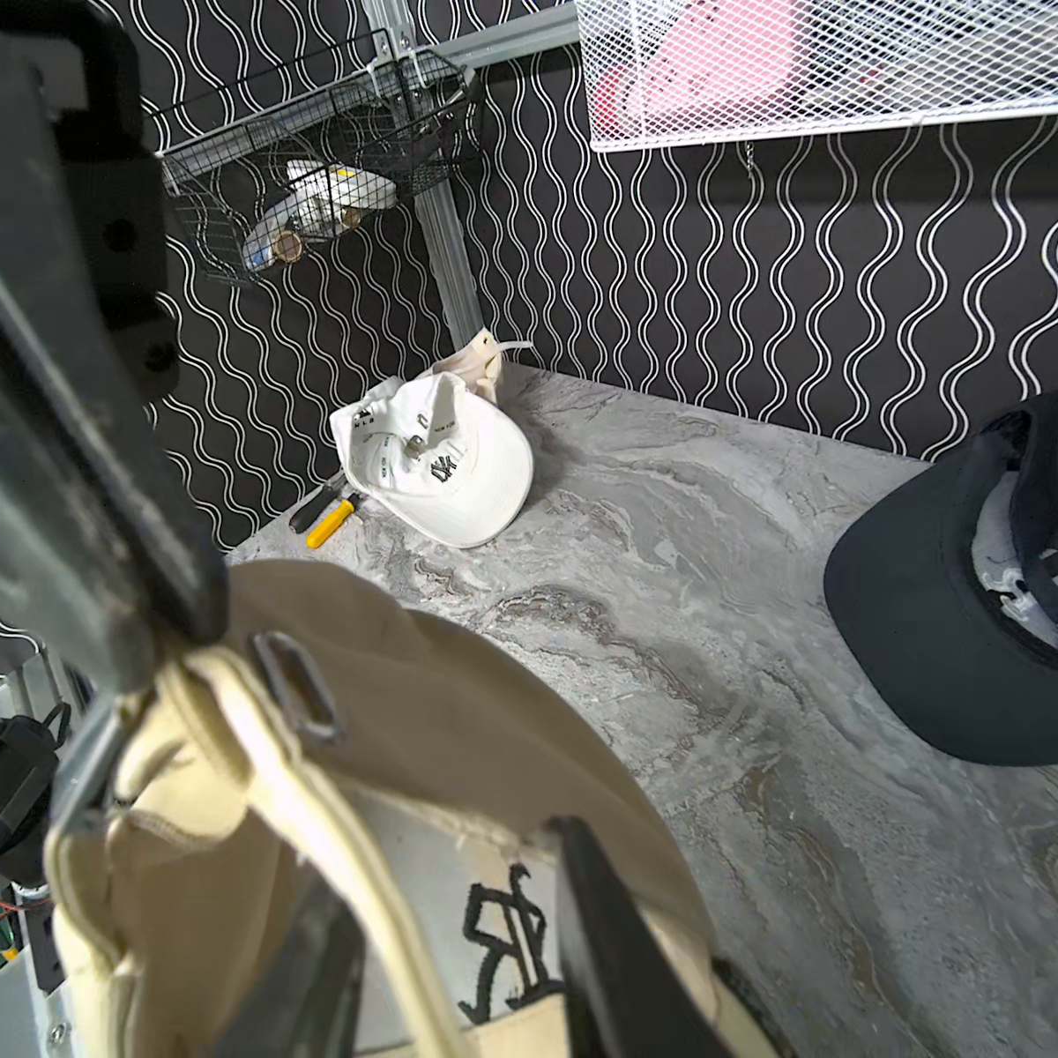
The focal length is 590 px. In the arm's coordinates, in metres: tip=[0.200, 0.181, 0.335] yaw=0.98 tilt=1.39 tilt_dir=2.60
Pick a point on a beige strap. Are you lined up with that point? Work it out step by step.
Beige strap: at (296, 799)
Going straight down, the gripper lands at: (471, 855)
Error right in the picture ≈ -0.013 m
Error up in the picture ≈ -0.008 m (measured in the arm's xy plane; from this camera angle, the point appears above the landing spot)
Picture right, in the arm's axes = (cos(yaw), sin(yaw)) = (cos(0.98), sin(0.98)) = (0.557, 0.830)
Picture up, in the arm's axes = (-sin(yaw), cos(yaw)) = (-0.830, 0.557)
Move = error right * picture right + error up * picture up = -0.013 * (0.557, 0.830) + (-0.008) * (-0.830, 0.557) = (-0.001, -0.015) m
Target = tip + move = (0.200, 0.181) + (-0.001, -0.015) = (0.199, 0.166) m
Distance to move = sqrt((-0.001)^2 + (-0.015)^2) = 0.015 m
Lined up (within 0.02 m)? 0.015 < 0.02, so yes
